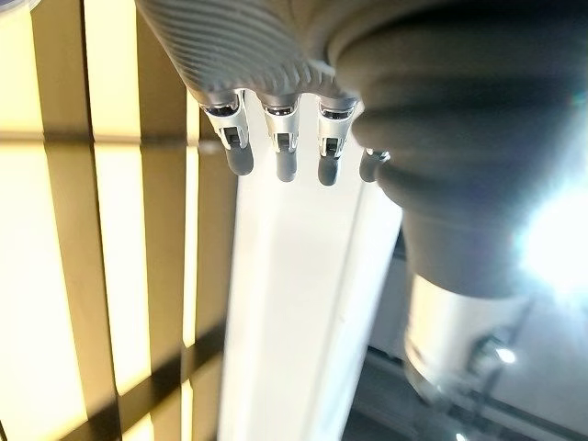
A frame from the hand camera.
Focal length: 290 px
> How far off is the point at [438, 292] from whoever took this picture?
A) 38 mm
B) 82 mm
B
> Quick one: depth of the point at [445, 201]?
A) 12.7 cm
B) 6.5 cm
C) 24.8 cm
B
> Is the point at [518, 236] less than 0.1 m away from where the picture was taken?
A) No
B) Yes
B
